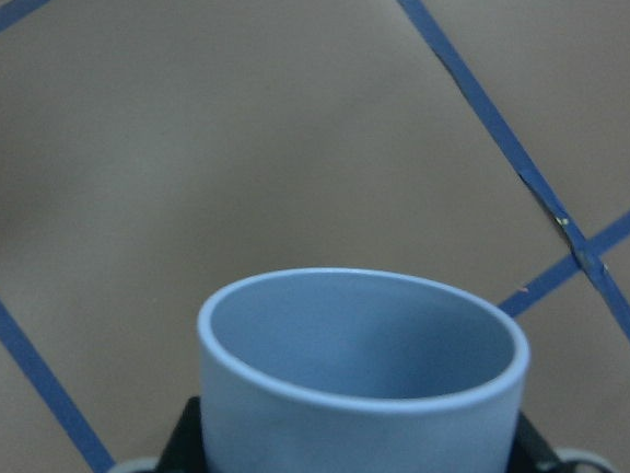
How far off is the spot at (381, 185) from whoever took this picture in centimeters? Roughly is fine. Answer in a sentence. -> Seen from the camera, the spot at (381, 185) lies at a depth of 24 centimeters.
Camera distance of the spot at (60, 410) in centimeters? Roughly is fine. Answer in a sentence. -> Measured from the camera, the spot at (60, 410) is 22 centimeters away.
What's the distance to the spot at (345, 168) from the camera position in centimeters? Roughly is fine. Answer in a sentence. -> As far as I can tell, the spot at (345, 168) is 24 centimeters from the camera.
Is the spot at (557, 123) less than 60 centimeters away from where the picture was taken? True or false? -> true
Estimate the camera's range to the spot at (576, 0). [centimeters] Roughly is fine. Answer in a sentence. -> The depth at the spot at (576, 0) is 25 centimeters.
